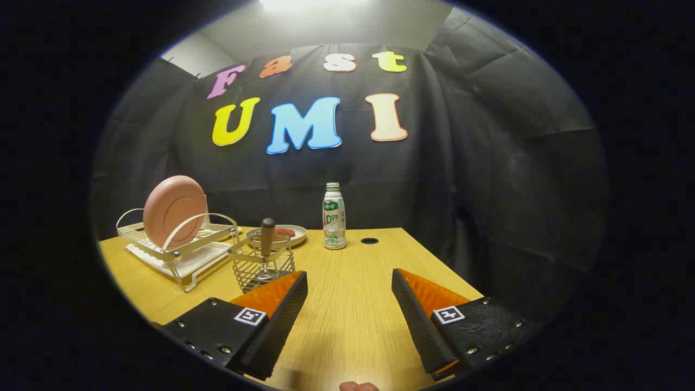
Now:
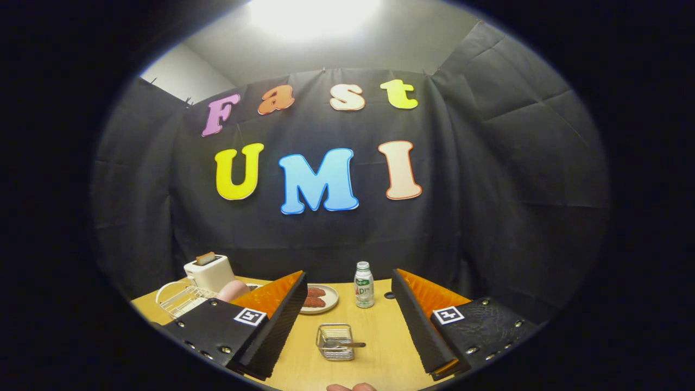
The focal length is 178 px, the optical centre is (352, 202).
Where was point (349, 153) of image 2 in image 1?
[337, 100]
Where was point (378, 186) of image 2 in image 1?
[363, 128]
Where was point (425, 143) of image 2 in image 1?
[413, 98]
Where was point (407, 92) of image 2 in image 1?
[397, 60]
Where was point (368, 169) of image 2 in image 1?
[354, 114]
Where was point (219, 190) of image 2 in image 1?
[213, 139]
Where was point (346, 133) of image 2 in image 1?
[336, 88]
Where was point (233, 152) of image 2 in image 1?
[232, 106]
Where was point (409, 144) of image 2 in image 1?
[396, 96]
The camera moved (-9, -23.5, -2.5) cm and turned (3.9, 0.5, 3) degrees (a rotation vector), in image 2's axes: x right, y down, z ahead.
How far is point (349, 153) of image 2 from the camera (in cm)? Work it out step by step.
In image 1: (337, 100)
Lens distortion: too large to triangulate
Estimated depth ≈ 76.2 cm
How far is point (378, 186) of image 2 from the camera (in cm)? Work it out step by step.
In image 1: (363, 128)
Lens distortion: too large to triangulate
Estimated depth ≈ 75.6 cm
